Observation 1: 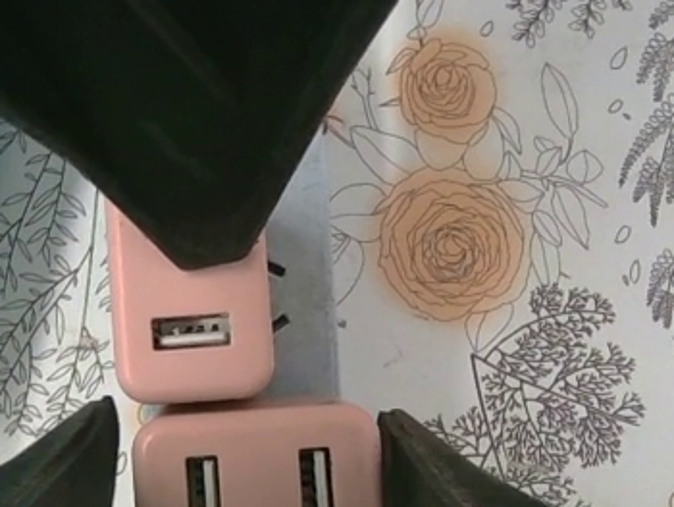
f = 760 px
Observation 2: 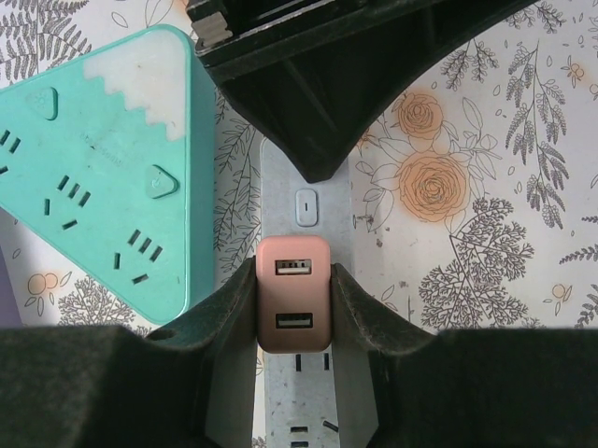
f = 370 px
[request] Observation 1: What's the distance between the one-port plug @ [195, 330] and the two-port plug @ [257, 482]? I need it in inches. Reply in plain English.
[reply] Taking depth into account, the one-port plug @ [195, 330] and the two-port plug @ [257, 482] are 1.0in apart.
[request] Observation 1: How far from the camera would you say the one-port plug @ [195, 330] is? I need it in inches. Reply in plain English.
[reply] The one-port plug @ [195, 330] sits 4.7in from the camera.
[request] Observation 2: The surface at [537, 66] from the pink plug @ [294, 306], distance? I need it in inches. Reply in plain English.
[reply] In the real scene, the surface at [537, 66] and the pink plug @ [294, 306] are separated by 8.2in, point to point.
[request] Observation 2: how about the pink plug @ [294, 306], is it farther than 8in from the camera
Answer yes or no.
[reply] no
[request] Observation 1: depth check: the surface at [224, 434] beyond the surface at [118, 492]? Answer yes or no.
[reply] no
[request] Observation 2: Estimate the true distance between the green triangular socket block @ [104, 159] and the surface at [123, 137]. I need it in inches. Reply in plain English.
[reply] The distance of the green triangular socket block @ [104, 159] from the surface at [123, 137] is about 0.5in.
